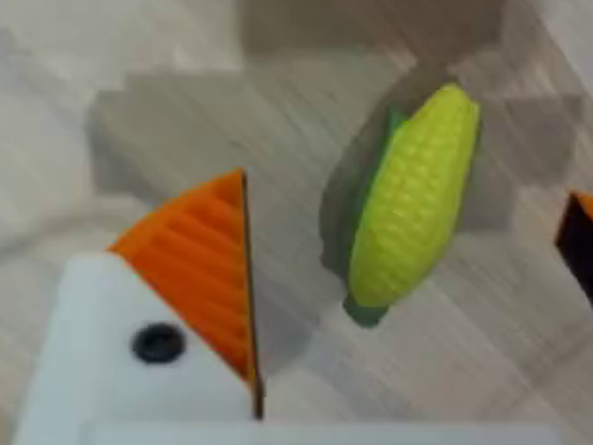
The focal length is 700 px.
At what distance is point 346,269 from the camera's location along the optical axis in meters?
0.288

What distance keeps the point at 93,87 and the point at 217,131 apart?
0.046 meters

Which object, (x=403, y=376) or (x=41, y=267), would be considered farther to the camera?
(x=403, y=376)

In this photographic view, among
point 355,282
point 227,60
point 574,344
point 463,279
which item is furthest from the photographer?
point 574,344

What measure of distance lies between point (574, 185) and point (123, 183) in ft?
0.581

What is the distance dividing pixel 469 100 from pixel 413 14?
0.036 m

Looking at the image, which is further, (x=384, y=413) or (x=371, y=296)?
(x=384, y=413)

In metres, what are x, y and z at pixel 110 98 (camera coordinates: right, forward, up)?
(-0.065, 0.238, 0.043)

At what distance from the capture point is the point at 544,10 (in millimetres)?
250

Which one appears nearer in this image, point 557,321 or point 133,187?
point 133,187

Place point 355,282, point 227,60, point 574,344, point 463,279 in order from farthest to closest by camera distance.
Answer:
point 574,344
point 463,279
point 355,282
point 227,60

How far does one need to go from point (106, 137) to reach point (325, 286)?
0.108 m

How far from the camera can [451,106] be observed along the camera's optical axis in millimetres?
241

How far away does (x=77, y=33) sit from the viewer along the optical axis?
0.741 feet

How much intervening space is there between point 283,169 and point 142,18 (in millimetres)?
75

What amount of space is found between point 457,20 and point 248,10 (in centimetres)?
7.4

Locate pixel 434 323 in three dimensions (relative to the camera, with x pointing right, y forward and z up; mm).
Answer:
(59, 308, -43)

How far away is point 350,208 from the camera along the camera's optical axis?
272mm

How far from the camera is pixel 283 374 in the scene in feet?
1.009

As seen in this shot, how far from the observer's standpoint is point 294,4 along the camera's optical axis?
0.234 meters

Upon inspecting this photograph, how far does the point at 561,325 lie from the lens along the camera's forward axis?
1.050ft

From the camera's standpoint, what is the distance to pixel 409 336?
309 mm

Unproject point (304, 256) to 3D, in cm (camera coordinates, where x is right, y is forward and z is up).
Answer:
(0.3, 28.1, -1.3)
